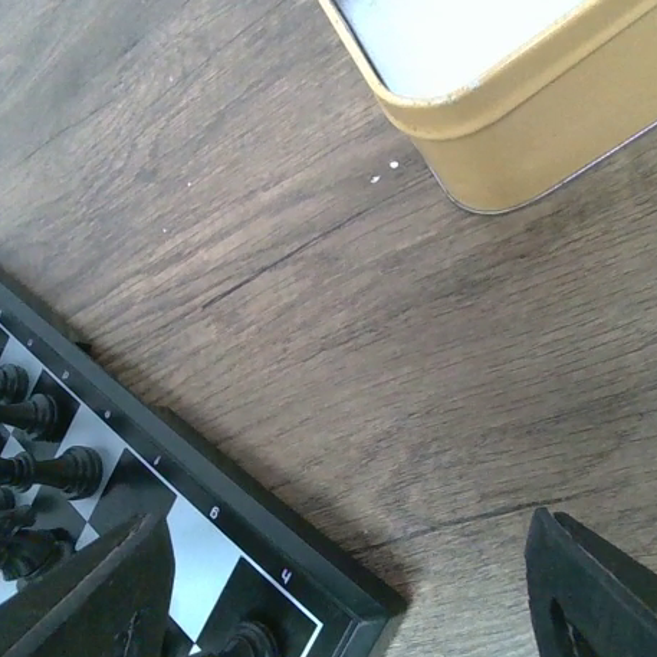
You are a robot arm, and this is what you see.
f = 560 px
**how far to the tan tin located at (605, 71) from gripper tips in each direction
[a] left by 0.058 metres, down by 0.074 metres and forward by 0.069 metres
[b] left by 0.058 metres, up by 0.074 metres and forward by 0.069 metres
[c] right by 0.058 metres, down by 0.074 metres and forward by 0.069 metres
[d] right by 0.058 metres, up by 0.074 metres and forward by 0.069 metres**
[d]

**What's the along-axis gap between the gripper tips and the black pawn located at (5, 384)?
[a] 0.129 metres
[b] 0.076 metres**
[a]

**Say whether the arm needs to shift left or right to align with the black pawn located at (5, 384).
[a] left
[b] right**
[a]

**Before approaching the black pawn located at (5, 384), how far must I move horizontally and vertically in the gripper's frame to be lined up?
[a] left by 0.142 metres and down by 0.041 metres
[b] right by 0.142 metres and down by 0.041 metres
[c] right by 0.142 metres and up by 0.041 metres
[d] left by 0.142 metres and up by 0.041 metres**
[a]

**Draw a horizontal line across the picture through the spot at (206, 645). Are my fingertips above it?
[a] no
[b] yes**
[b]

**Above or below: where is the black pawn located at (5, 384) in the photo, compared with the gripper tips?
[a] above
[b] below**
[a]

